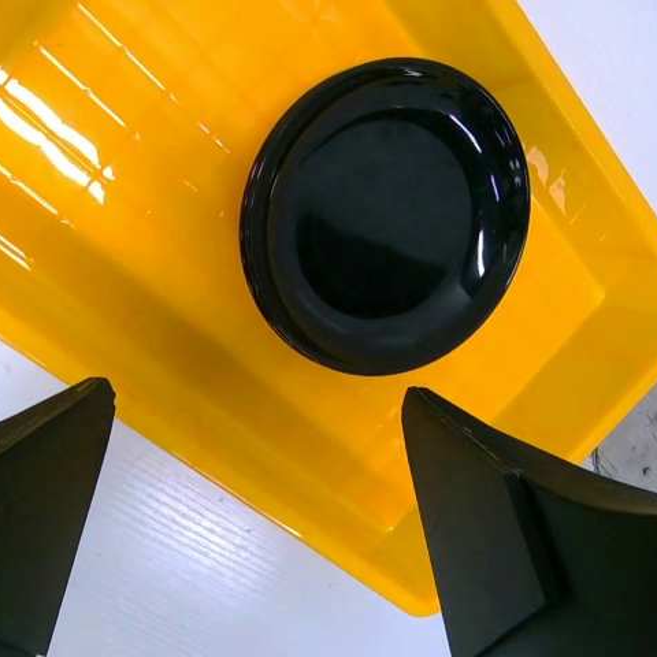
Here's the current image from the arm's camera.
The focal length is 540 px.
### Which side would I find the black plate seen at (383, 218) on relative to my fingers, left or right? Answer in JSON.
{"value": "right"}

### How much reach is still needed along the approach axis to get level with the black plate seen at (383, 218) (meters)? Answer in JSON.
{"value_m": 0.129}

